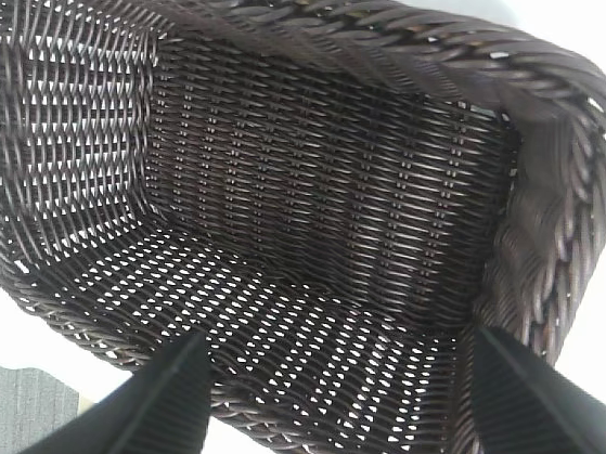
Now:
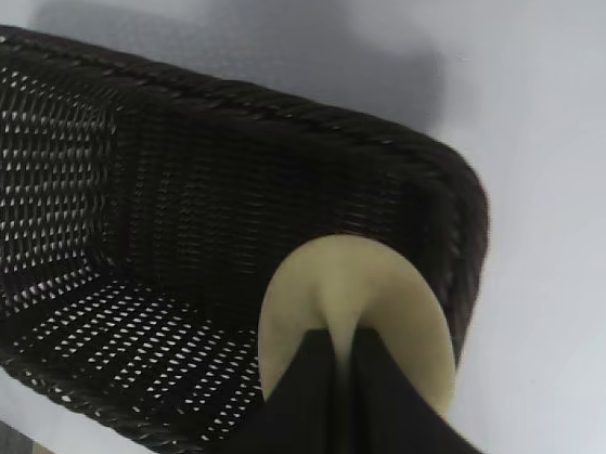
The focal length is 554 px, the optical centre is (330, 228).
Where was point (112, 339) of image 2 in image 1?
[158, 292]
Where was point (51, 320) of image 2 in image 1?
[93, 270]
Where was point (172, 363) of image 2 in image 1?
[223, 318]
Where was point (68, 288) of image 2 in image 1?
[111, 237]
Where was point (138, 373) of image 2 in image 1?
[186, 328]
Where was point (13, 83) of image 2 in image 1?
[47, 3]
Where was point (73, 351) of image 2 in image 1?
[117, 304]
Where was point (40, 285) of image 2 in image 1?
[81, 233]
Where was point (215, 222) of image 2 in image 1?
[267, 166]
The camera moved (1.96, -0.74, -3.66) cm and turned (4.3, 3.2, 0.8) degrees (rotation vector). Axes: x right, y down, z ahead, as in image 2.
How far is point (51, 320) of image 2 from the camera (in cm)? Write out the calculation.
Match in image 1: (93, 270)
Lens distortion: small
Without the rotation = (93, 270) rotated by (-4.3, -3.2, -0.8) degrees = (54, 317)
Shift in x = 54 - 51 = 3 px, too small to triangulate
Depth: about 35.3 cm
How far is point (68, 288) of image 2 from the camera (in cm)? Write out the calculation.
Match in image 1: (111, 237)
Lens distortion: small
Without the rotation = (111, 237) rotated by (-4.3, -3.2, -0.8) degrees = (74, 283)
Shift in x = 74 - 68 = 6 px, too small to triangulate
Depth: about 37.6 cm
